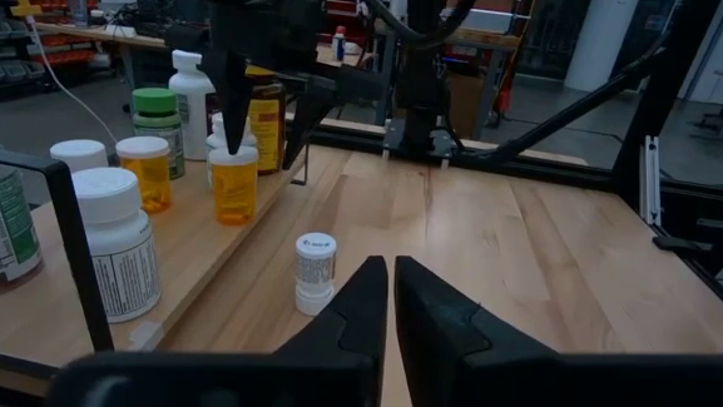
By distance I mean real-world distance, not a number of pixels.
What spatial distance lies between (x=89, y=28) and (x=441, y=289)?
2.882 metres

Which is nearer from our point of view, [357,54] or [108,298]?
[108,298]

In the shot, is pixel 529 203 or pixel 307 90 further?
pixel 529 203

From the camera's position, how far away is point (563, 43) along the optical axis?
4.592 m

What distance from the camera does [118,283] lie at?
0.256 m

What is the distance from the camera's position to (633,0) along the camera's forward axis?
4207 mm

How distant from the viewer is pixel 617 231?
22.92 inches

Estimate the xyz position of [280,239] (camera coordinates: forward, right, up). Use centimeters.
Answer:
(46.5, -9.3, -4.2)

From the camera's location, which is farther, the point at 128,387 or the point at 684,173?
the point at 684,173

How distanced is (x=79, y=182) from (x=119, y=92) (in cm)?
420.6

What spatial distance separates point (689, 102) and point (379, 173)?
17.398ft

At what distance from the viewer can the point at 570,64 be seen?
4654mm

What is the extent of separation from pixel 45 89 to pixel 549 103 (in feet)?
15.710

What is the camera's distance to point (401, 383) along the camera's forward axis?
0.306 m

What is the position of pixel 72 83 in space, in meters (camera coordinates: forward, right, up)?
(3.642, -2.630, 1.092)

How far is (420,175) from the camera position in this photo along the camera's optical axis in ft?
2.243

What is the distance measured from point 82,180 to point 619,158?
0.764 meters

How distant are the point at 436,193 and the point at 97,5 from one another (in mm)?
3053

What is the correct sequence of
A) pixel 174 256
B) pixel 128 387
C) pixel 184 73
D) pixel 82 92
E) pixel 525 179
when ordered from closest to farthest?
1. pixel 128 387
2. pixel 174 256
3. pixel 184 73
4. pixel 525 179
5. pixel 82 92

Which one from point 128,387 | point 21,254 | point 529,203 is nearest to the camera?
point 128,387

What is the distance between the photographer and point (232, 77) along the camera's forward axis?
1.111 feet

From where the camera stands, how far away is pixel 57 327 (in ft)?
0.853

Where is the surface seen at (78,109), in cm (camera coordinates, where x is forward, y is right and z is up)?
(327.1, -231.1, 76.6)
